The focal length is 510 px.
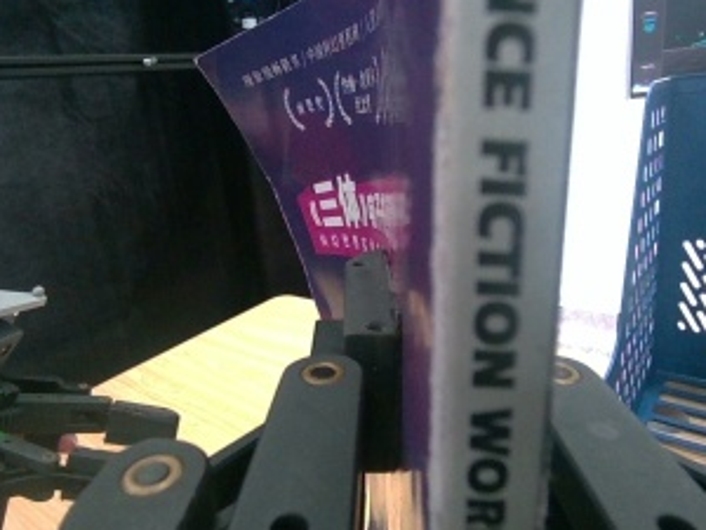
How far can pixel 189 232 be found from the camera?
149.6 cm

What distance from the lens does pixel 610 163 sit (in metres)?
1.698

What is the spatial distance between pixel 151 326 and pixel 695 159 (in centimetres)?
134.7

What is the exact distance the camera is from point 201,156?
1.502 metres

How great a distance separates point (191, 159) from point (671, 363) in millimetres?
1328

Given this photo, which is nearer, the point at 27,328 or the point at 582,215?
the point at 27,328

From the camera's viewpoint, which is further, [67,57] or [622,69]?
[622,69]

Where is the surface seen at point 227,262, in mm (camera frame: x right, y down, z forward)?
(-395, -8, 1622)

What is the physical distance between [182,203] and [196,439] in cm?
108.9

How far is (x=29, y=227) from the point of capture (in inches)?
46.48

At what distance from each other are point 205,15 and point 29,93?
554mm

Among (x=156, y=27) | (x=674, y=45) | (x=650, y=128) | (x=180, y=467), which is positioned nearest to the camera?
(x=180, y=467)

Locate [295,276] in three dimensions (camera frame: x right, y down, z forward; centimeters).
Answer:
(-20.9, 4.3, 187.8)

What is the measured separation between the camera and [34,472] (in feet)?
0.799

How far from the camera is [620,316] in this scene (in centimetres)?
35.1

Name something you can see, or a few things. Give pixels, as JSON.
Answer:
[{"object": "magazine", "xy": [504, 191]}]

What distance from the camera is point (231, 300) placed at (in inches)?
65.26

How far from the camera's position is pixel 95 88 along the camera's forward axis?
4.070 ft
